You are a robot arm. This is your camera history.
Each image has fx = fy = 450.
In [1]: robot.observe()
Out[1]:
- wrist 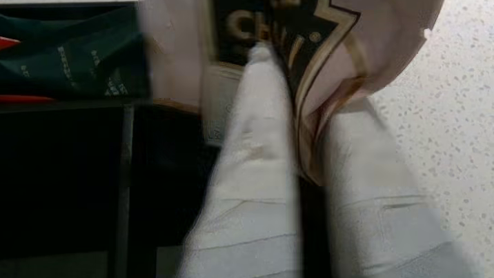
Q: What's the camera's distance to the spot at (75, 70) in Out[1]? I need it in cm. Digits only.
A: 17.3
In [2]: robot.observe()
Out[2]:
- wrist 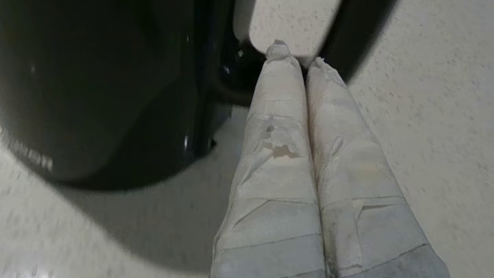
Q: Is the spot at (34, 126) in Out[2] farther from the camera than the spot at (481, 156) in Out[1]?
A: no
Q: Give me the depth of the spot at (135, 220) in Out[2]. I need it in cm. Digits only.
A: 24.6
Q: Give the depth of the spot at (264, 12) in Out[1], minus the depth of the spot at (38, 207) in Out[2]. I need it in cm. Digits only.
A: -13.3
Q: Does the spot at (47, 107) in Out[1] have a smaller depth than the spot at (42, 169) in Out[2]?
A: yes
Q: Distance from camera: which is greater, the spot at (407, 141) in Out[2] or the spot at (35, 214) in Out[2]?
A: spot at (407, 141) in Out[2]
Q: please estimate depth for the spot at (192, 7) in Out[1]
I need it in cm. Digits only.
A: 11.4
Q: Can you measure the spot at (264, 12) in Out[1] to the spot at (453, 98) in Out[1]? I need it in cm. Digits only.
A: 23.6
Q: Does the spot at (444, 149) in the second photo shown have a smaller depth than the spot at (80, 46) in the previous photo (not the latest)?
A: no
